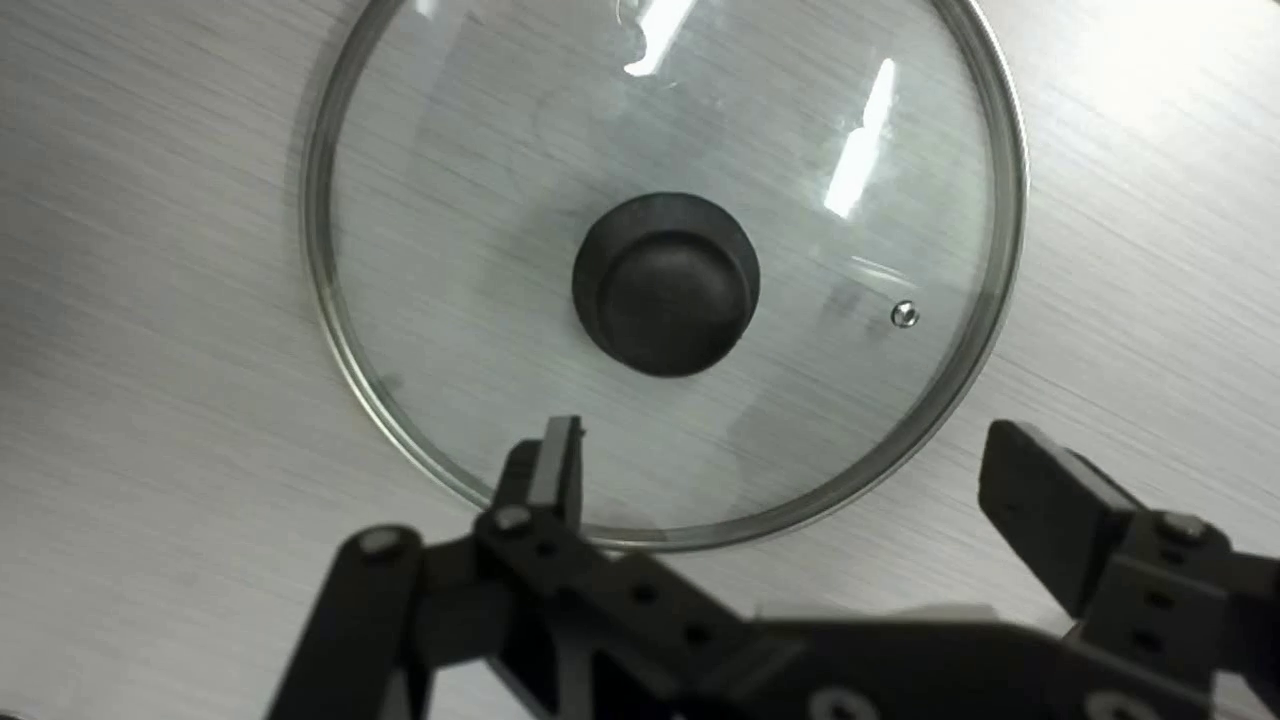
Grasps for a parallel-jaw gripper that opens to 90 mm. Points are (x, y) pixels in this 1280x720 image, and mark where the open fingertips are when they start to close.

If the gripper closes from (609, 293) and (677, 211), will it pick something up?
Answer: No

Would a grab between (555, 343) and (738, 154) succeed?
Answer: Yes

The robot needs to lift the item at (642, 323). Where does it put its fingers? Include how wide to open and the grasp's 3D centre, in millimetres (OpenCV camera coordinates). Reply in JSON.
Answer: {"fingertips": [[542, 282], [787, 251]], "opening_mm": 83, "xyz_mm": [8, -32, 248]}

